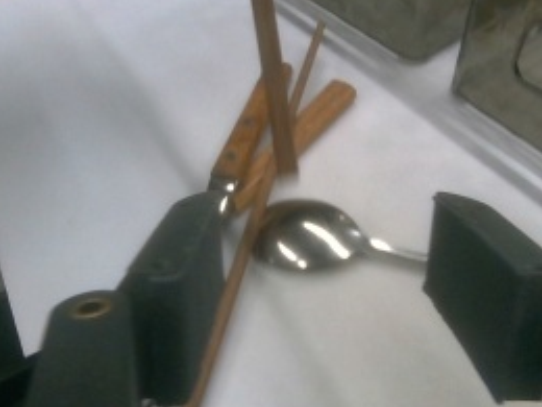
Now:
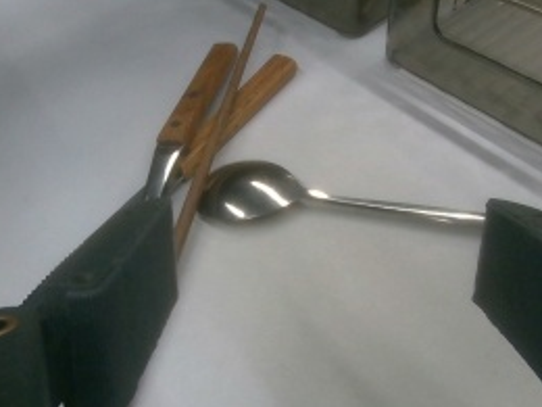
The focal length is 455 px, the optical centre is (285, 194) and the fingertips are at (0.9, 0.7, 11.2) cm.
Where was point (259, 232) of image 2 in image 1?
[316, 283]
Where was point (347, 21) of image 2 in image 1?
[409, 46]
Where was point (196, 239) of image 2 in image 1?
[250, 284]
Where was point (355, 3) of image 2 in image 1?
[422, 28]
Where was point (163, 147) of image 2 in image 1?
[218, 181]
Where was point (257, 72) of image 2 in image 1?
[314, 98]
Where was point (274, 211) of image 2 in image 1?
[333, 262]
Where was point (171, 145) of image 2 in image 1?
[226, 178]
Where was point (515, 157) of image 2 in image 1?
out of view
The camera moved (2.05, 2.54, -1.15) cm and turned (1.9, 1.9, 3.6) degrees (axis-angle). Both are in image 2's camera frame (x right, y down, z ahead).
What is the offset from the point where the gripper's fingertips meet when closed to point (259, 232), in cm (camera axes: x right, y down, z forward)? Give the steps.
In image 1: (316, 283)
Lens distortion: small
Corrected for the turn = (316, 283) rotated by (-1.9, -1.9, -3.6) degrees = (307, 297)
Disparity in y = 297 - 232 = 65 px
Pixels from centre = 297 - 194 = 103 px
Depth = (focal length * move down - pixels from centre * move ahead) / disparity = (455 * 2.54 - 103 * (-1.15)) / 65 = (1155.7 - (-118.45)) / 65 = 1274.15 / 65 = 19.6 cm
Right of the camera = (x - centre x) * depth / focal length = (259 - 285) * 19.6 / 455 = -1.1 cm
Down from the camera = (y - centre y) * depth / focal length = (232 - 194) * 19.6 / 455 = 1.6 cm
Offset = (right, down, depth) - fingertips = (-1.1, 1.6, 19.6) - (0.9, 0.7, 11.2) = (-2.0, 0.9, 8.4) cm
Between the fingers? no
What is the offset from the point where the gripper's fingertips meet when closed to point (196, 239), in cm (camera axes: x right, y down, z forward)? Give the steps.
In image 1: (250, 284)
Lens distortion: small
Corrected for the turn = (250, 284) rotated by (-1.9, -1.9, -3.6) degrees = (241, 303)
Disparity in y = 303 - 239 = 64 px
Pixels from centre = 303 - 194 = 109 px
Depth = (focal length * move down - pixels from centre * move ahead) / disparity = (455 * 2.54 - 109 * (-1.15)) / 64 = (1155.7 - (-125.35)) / 64 = 1281.05 / 64 = 20.0 cm
Right of the camera = (x - centre x) * depth / focal length = (196 - 285) * 20.0 / 455 = -3.9 cm
Down from the camera = (y - centre y) * depth / focal length = (239 - 194) * 20.0 / 455 = 2.0 cm
Offset = (right, down, depth) - fingertips = (-3.9, 2.0, 20.0) - (0.9, 0.7, 11.2) = (-4.8, 1.3, 8.8) cm
Between the fingers? no
